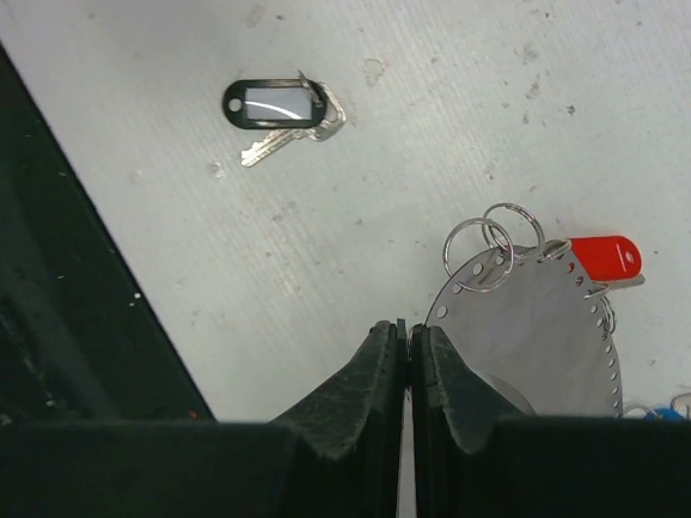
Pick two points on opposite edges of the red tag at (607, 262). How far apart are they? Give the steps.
Physical size ≈ 2.1 cm
Edge pixels: (606, 237), (608, 281)
Apparent size = √((608 − 606)² + (281 − 237)²) = 44 px
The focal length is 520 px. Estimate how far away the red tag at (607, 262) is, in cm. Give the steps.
Depth = focal length × physical size / apparent size = 520 × 2.1 / 44 = 24.8 cm
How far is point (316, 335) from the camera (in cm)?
25.2
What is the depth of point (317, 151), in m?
0.243
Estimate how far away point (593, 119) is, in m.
0.248
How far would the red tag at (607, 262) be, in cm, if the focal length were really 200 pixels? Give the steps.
Depth = focal length × physical size / apparent size = 200 × 2.1 / 44 = 9.5 cm
